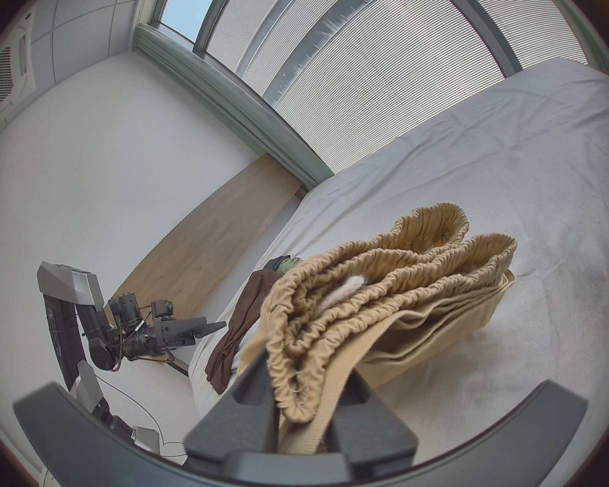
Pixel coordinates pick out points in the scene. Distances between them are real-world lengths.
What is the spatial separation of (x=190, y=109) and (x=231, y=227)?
43.10 inches

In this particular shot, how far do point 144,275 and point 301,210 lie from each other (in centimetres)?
97.4

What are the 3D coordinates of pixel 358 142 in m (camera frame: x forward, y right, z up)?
(1.084, 0.369, 0.675)

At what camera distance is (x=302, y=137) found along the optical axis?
4.047ft

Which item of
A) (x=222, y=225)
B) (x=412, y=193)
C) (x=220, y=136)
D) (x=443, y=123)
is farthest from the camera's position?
(x=220, y=136)

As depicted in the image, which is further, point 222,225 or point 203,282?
point 222,225

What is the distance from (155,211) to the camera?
0.806m

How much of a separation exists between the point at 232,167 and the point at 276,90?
0.657 metres

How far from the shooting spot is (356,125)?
1.005 metres

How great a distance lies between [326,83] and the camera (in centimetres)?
88.6

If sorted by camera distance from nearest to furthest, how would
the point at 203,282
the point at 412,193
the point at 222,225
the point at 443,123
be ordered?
the point at 412,193, the point at 443,123, the point at 203,282, the point at 222,225

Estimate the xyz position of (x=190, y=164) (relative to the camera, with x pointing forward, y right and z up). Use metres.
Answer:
(0.997, -0.748, 0.525)

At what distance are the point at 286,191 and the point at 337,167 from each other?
426 millimetres

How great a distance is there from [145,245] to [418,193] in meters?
1.163

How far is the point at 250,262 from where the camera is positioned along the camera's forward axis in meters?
1.032

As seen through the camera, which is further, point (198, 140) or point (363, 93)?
point (198, 140)

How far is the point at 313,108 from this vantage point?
1044 mm

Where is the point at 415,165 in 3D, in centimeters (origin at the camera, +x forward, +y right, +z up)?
(48.7, 35.1, 24.6)

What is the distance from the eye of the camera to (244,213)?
3.562ft

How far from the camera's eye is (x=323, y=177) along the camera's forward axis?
1.307 metres

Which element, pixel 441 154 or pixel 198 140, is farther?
pixel 198 140

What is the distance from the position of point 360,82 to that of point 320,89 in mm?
259

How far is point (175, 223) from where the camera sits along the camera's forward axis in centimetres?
86.2
